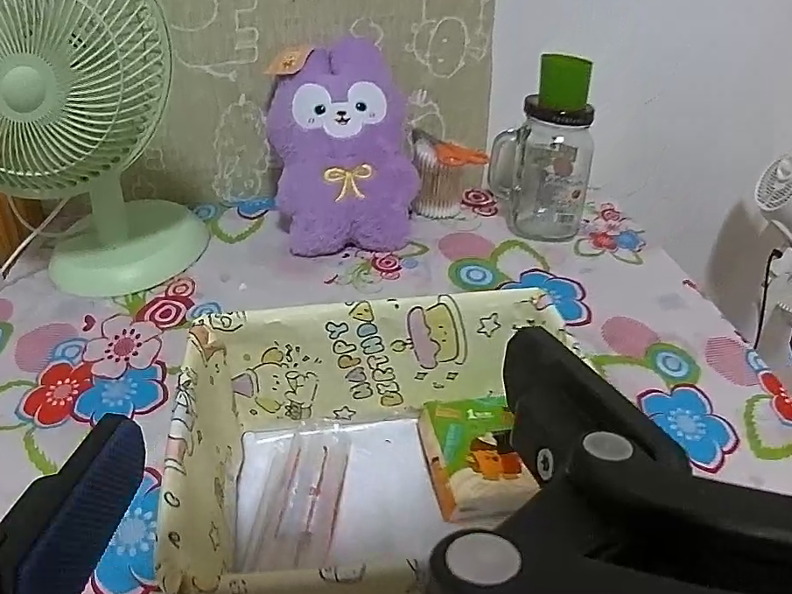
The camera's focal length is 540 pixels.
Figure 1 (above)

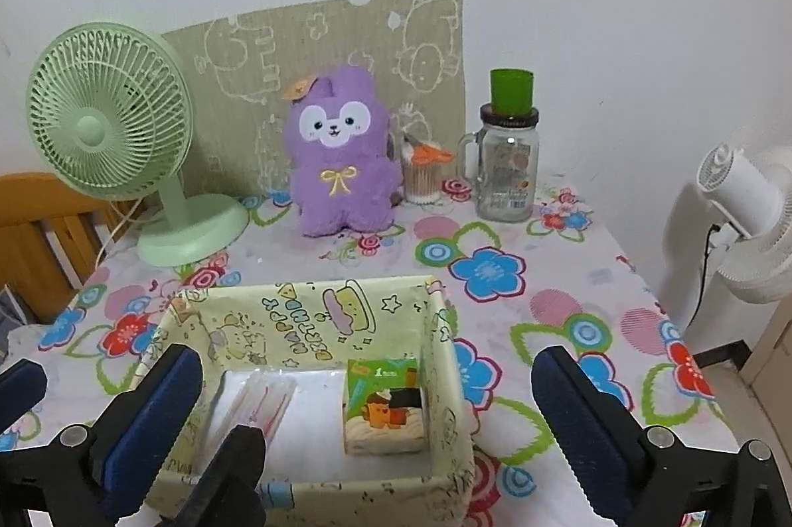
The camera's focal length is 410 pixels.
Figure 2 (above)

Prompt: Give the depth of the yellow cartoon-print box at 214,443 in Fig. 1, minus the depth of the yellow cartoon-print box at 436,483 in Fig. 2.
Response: 0.091 metres.

